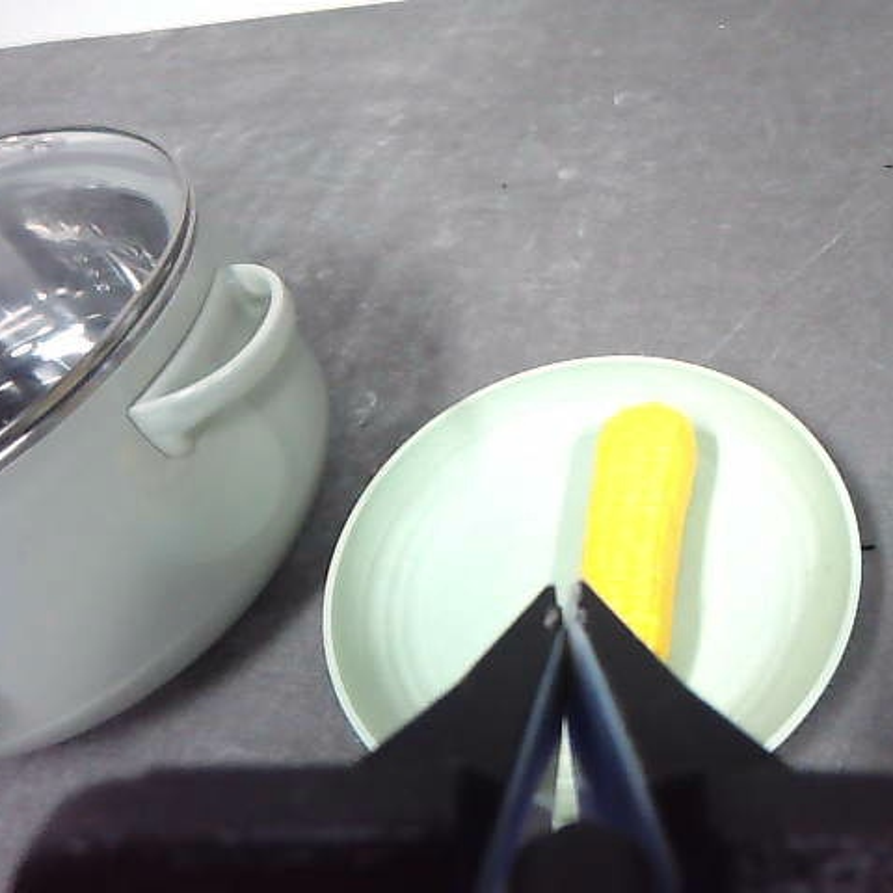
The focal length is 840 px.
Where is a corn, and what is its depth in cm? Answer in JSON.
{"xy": [646, 460], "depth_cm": 31.5}
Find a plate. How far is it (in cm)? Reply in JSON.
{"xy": [467, 521], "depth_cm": 35.9}
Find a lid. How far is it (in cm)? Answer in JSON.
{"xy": [75, 218], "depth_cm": 39.0}
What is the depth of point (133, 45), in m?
0.83
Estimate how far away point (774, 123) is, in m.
0.51
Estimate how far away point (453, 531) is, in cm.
35.7
